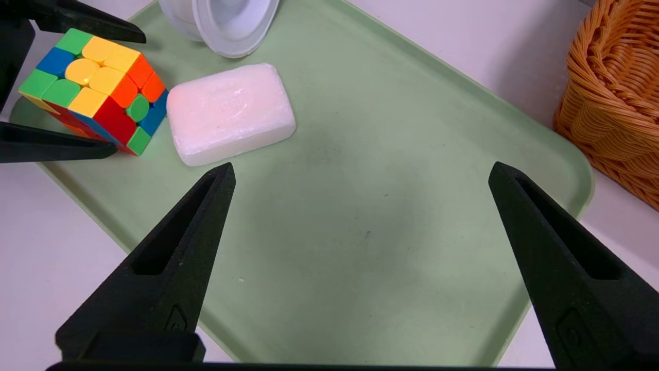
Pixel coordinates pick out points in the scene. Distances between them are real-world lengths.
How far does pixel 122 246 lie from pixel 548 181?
31.2cm

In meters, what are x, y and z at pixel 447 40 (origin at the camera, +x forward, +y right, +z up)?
(0.304, 0.105, 0.134)

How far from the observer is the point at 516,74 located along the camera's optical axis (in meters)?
0.292

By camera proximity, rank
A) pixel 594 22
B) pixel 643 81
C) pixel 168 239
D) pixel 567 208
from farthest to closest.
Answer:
pixel 643 81
pixel 567 208
pixel 594 22
pixel 168 239

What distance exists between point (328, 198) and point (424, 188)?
73 millimetres

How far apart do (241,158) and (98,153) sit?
92 millimetres

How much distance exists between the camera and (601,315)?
0.064m

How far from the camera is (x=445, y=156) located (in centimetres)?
26.0

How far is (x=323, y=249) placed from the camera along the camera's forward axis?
233 mm

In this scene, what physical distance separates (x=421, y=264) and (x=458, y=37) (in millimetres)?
212

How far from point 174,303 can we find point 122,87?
197mm

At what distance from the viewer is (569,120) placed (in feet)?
0.803

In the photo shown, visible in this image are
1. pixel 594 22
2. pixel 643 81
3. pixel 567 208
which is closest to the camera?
pixel 594 22

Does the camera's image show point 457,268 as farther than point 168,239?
Yes

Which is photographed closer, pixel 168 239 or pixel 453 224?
pixel 168 239

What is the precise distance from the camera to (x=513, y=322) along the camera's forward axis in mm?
213

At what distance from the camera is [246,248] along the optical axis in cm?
23.1

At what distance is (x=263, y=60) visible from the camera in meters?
0.288

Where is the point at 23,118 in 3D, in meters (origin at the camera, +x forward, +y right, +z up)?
(0.259, -0.242, 0.054)

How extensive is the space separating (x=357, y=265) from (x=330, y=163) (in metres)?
0.079

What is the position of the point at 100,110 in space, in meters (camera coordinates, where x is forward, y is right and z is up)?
(0.203, -0.143, 0.047)

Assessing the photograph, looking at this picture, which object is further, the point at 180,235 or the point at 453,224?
the point at 453,224

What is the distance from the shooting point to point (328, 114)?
27.0cm
